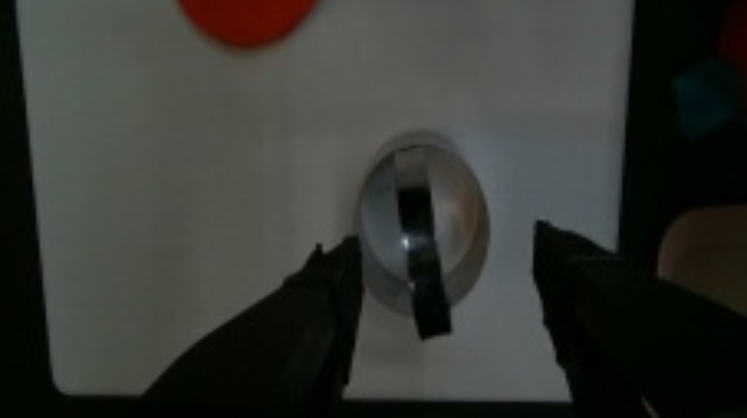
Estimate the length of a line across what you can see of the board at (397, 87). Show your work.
True size ≈ 27.3 cm
Edges: (27, 87), (626, 87)
Apparent size = 626 - 27 = 599 px
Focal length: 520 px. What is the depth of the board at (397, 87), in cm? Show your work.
Distance = focal length * true size / apparent size = 520 * 27.3 / 599 = 23.7 cm
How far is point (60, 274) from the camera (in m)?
0.244
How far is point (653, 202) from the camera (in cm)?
24.4
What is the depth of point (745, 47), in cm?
21.4
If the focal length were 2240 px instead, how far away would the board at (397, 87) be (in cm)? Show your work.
Distance = focal length * true size / apparent size = 2240 * 27.3 / 599 = 102.1 cm
